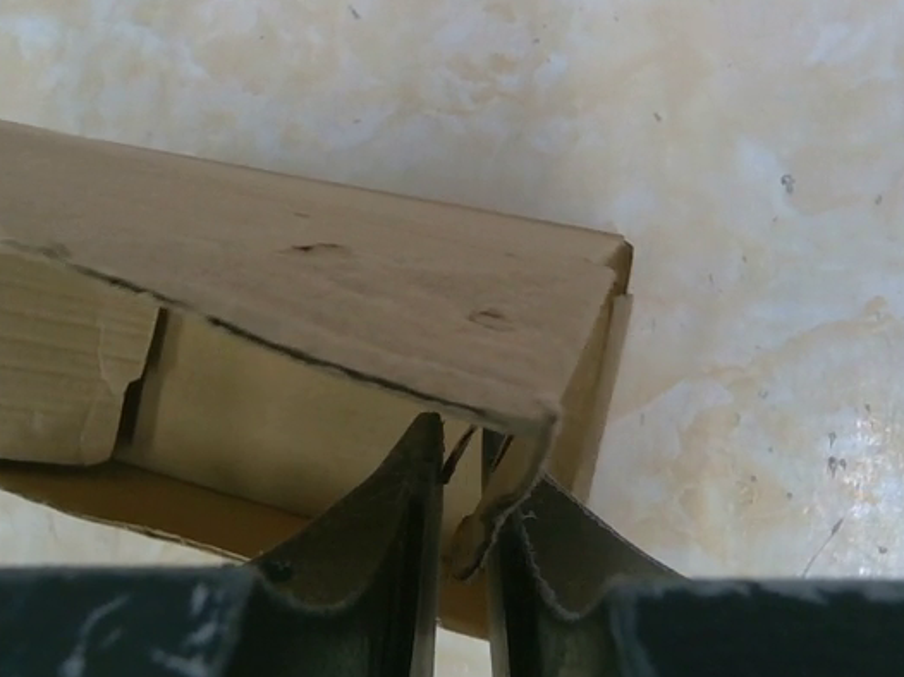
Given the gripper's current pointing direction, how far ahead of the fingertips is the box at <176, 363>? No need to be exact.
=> ~7cm.
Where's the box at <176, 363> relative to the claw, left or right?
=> Left.
